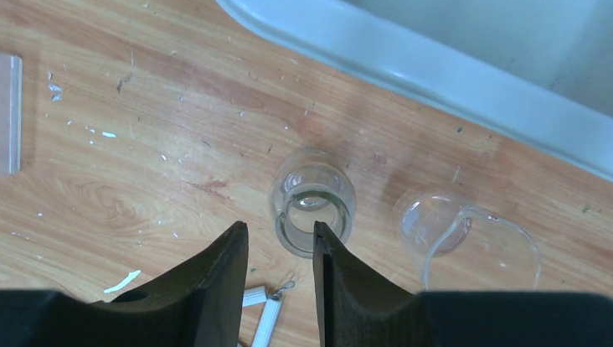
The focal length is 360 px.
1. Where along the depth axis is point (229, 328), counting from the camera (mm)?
Approx. 102mm
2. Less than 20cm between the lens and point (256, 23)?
Yes
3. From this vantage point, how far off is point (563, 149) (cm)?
Approx. 8.8cm
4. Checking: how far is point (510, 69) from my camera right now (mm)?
Approx. 219mm
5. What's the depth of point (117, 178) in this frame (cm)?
Approx. 23.6cm
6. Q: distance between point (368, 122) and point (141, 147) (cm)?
Approx. 14.8cm
